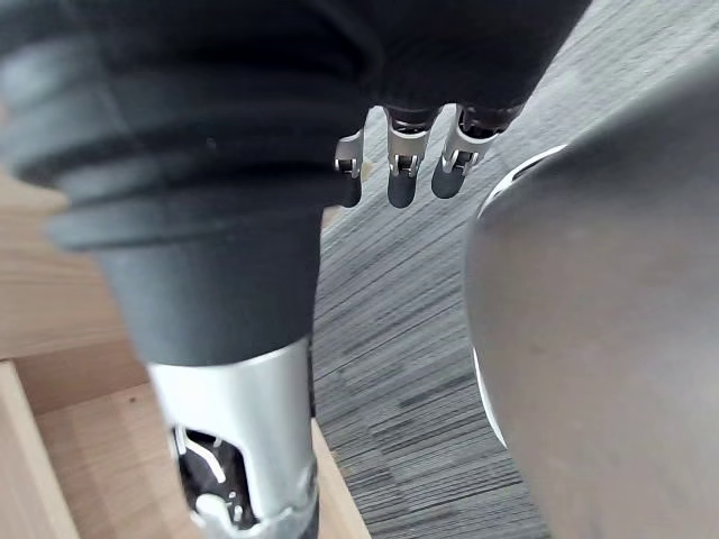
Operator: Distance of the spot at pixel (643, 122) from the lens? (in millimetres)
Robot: 95 mm
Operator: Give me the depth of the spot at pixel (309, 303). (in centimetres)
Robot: 6.2 cm
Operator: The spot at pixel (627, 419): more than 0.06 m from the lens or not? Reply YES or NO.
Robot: YES
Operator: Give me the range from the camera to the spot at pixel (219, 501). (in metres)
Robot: 0.062 m
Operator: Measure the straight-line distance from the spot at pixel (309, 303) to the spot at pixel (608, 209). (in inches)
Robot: 3.2 in
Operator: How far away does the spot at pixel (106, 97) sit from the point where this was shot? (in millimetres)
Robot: 39 mm
